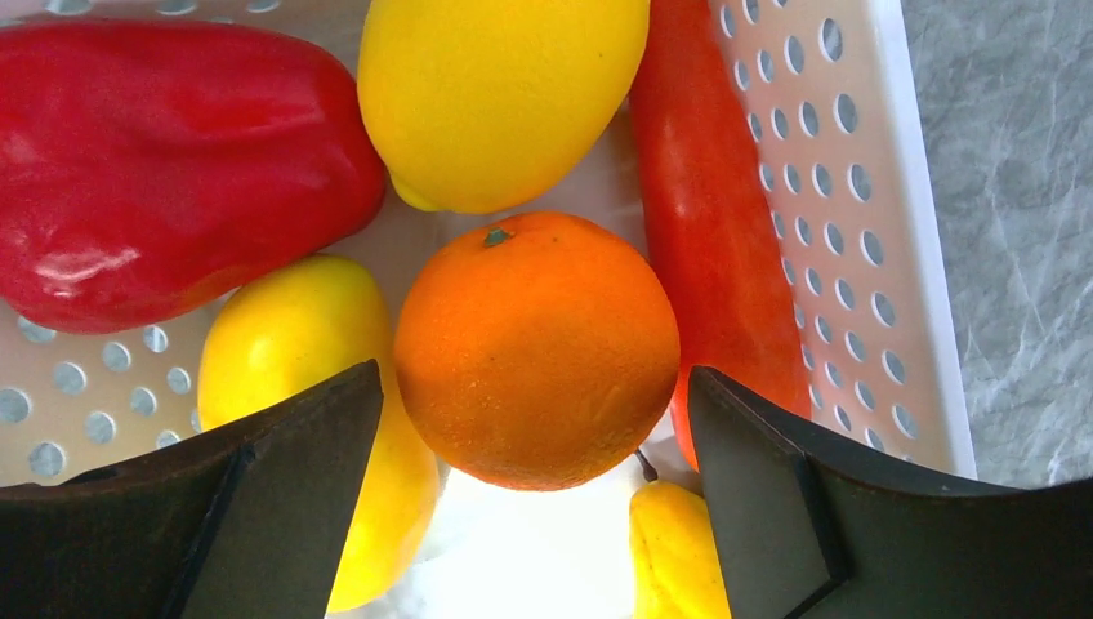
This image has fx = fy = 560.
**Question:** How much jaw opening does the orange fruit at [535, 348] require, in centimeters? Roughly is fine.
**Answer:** About 7 centimeters.

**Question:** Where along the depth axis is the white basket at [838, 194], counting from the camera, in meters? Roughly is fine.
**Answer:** About 0.13 meters.

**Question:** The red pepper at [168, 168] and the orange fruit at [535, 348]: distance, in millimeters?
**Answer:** About 91 millimeters.

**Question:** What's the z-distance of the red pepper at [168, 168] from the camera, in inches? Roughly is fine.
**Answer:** About 5 inches.

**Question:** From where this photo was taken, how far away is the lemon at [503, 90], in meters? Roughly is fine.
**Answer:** About 0.12 meters.

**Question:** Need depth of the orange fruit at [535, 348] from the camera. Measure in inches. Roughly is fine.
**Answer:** About 5 inches.

